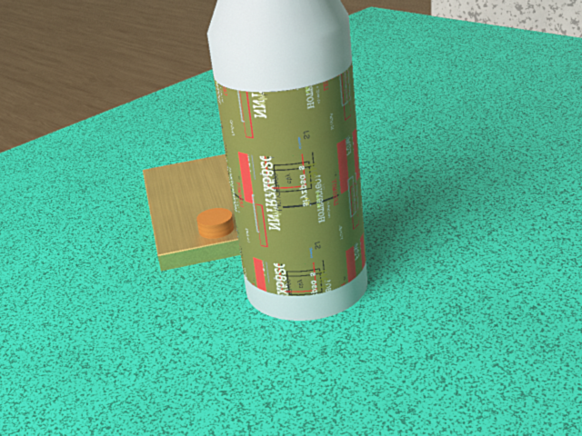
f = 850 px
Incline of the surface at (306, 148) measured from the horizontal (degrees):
90
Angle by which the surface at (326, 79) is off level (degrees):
89
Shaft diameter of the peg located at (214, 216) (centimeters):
2.1
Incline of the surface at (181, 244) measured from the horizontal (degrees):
0
